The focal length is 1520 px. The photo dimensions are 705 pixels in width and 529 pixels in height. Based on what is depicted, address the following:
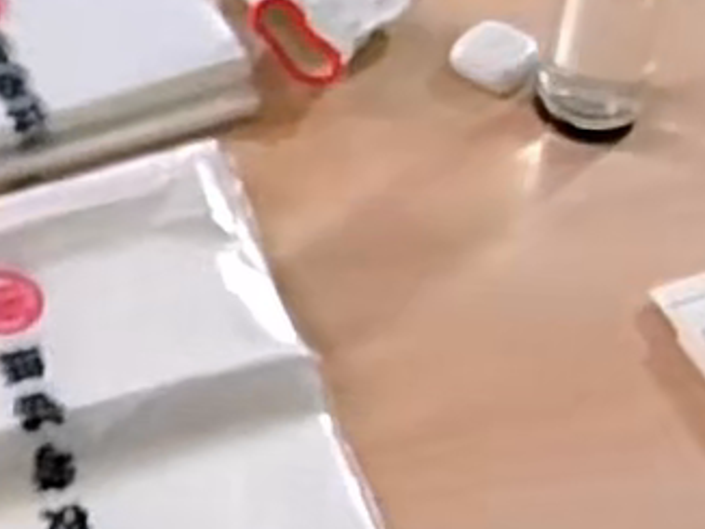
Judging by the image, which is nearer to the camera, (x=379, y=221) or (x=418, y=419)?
(x=418, y=419)

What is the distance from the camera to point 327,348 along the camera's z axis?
0.795m

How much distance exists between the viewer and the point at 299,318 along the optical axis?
2.641 ft

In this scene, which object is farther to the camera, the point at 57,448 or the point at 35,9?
the point at 35,9

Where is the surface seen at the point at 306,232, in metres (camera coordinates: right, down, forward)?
(-0.026, -0.018, 0.843)

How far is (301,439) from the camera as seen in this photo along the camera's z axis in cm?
75.4

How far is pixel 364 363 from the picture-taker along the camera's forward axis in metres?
0.792

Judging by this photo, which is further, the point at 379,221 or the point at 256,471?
the point at 379,221

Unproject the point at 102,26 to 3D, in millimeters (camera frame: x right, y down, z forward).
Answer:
(-149, -142, 902)

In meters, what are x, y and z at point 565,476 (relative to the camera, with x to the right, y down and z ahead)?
(0.106, 0.105, 0.763)

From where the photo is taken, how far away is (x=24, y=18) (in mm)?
904

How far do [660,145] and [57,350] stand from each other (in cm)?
38.5

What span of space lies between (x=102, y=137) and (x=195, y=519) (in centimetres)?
24.2

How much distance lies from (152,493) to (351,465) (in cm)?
9.9

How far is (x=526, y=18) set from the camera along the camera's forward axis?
3.217 ft

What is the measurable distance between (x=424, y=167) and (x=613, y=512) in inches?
9.51

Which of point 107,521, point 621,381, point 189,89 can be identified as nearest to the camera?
point 107,521

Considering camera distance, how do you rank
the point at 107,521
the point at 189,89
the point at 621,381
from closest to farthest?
the point at 107,521 < the point at 621,381 < the point at 189,89

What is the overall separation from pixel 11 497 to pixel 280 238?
0.212 m

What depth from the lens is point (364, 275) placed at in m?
0.826

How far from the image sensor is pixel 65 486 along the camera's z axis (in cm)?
72.3

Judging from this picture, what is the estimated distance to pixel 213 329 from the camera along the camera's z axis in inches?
31.56

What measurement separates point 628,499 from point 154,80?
36.1cm
